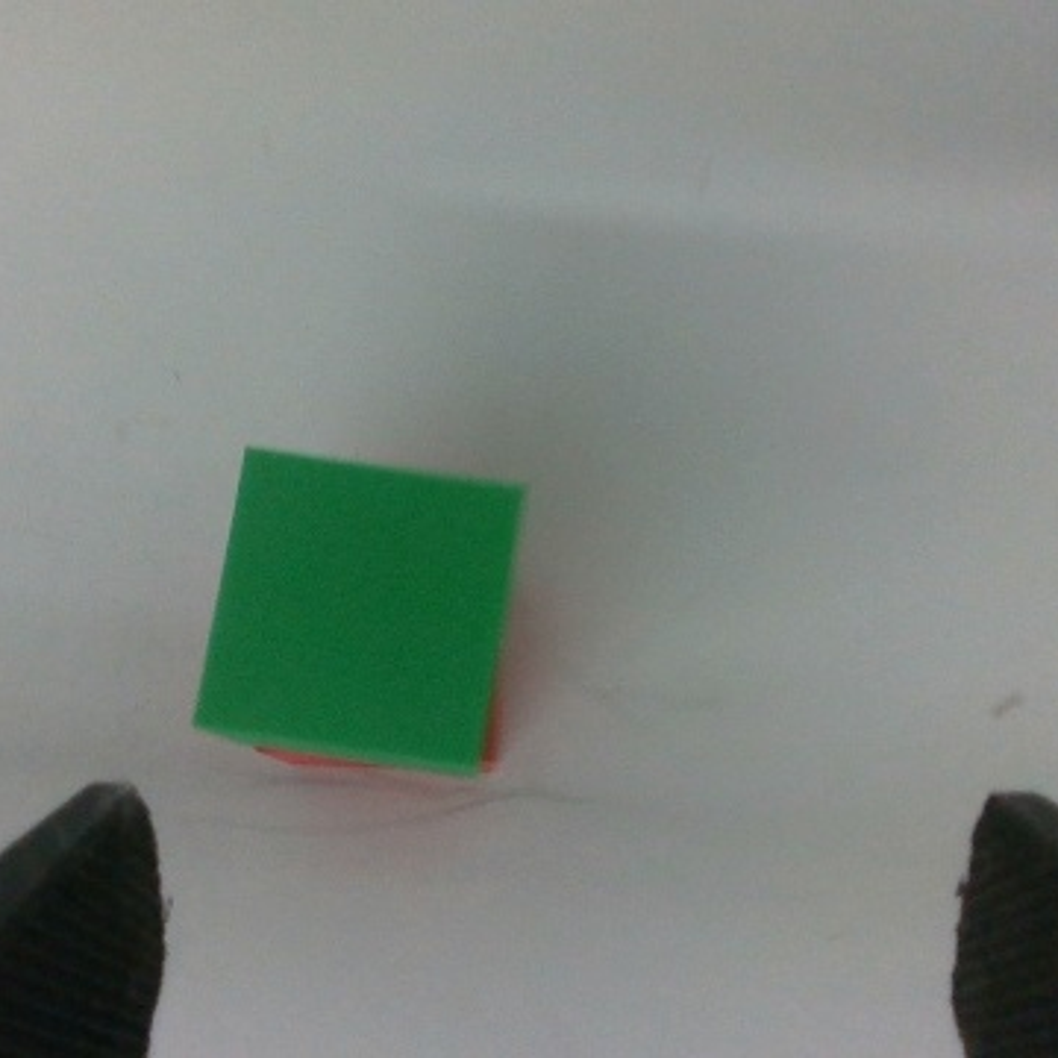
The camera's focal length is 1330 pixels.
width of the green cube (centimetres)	5.3
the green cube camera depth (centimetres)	24.0
